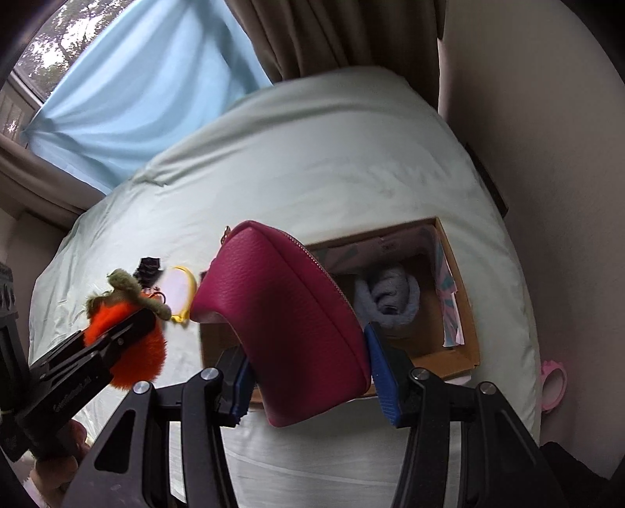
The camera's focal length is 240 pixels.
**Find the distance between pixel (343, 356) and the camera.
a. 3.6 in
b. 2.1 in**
a

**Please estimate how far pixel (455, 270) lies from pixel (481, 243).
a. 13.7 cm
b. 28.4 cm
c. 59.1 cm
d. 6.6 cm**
a

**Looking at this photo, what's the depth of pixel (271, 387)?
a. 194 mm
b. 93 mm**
b

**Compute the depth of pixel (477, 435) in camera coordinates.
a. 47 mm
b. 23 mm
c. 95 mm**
a

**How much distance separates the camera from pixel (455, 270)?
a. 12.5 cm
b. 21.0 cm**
b

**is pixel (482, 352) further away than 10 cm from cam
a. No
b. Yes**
b

